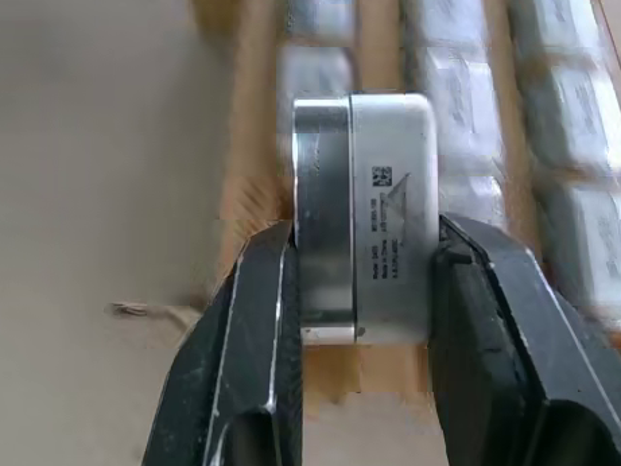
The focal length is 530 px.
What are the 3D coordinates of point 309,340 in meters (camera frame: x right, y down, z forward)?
(0.000, 0.018, 0.091)

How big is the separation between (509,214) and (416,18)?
0.261 ft

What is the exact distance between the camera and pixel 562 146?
0.576 ft

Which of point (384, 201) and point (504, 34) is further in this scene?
point (504, 34)

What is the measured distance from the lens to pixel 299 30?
7.40 inches

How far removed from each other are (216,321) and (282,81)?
0.13 m

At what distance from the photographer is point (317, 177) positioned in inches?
3.47

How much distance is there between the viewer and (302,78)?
180mm

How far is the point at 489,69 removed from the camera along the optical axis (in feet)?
0.60

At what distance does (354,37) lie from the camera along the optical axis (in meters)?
0.19

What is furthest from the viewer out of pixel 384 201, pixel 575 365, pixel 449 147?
pixel 449 147

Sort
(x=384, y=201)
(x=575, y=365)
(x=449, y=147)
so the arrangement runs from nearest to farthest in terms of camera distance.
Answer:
(x=575, y=365) < (x=384, y=201) < (x=449, y=147)

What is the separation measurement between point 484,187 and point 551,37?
2.85 inches

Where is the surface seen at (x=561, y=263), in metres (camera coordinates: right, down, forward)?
(0.079, 0.009, 0.167)

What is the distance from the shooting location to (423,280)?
3.47 inches

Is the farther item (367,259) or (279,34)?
(279,34)

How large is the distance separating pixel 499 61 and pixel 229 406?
7.16 inches

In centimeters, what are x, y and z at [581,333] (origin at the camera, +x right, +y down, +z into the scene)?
(3.1, 1.2, 6.2)

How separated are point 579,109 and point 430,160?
12.1 centimetres

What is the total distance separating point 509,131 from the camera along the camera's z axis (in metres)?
0.19

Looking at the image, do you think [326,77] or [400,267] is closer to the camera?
[400,267]

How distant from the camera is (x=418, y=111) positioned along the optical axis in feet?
0.29

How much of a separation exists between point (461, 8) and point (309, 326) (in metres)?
0.15
